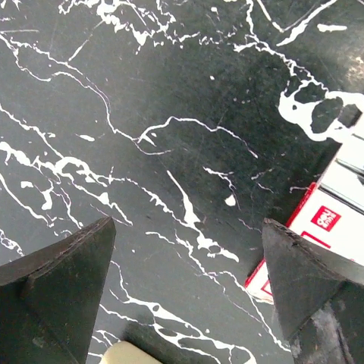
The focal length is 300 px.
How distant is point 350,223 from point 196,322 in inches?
4.62

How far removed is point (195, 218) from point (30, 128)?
12.6 cm

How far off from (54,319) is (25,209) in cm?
16.2

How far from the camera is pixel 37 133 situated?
0.20 meters

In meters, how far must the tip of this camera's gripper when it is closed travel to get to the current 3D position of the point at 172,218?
0.03

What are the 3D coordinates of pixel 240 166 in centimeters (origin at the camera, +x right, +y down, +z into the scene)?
(3.0, -0.8, 15.2)

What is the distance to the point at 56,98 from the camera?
0.18 meters

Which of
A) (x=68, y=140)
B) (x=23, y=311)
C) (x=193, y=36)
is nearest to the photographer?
(x=23, y=311)

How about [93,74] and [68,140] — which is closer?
[93,74]

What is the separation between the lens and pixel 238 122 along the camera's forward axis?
0.15 meters

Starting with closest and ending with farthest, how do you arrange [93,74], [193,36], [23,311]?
[23,311] → [193,36] → [93,74]

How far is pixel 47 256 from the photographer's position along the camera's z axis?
9.2 centimetres

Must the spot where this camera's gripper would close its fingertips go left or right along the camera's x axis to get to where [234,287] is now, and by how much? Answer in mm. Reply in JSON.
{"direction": "right", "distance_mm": 28}

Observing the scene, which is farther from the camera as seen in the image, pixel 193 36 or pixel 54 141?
pixel 54 141

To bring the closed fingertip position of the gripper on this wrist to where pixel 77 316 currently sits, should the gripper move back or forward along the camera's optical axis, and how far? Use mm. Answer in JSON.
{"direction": "back", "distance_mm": 48}

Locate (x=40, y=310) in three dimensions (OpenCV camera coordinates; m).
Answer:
(-0.036, 0.033, 0.076)

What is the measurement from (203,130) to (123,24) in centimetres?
7.0

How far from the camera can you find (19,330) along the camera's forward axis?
6.8cm

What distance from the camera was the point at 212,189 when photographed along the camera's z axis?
0.16 meters

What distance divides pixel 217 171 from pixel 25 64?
137mm

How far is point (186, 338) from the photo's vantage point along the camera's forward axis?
0.20 m

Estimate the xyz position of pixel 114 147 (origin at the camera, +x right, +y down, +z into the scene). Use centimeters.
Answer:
(-4.0, -2.1, 17.8)

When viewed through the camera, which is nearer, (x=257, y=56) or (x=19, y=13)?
(x=257, y=56)

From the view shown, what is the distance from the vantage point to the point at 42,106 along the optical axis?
191mm

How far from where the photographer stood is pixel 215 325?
0.19 meters

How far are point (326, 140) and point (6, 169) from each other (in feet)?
0.70

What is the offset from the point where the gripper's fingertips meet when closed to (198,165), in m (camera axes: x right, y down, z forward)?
(0.006, -0.030, 0.012)
